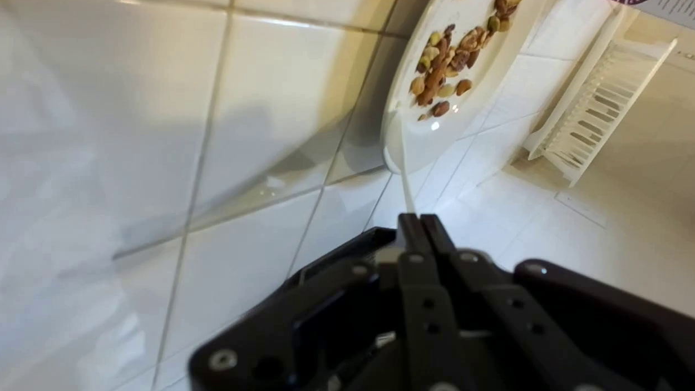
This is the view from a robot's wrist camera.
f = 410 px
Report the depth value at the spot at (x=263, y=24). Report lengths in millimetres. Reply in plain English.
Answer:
The depth is 169 mm.
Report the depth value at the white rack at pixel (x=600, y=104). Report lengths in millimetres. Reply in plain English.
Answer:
The depth is 1010 mm.
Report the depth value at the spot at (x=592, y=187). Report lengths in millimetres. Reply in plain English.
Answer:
The depth is 1100 mm.
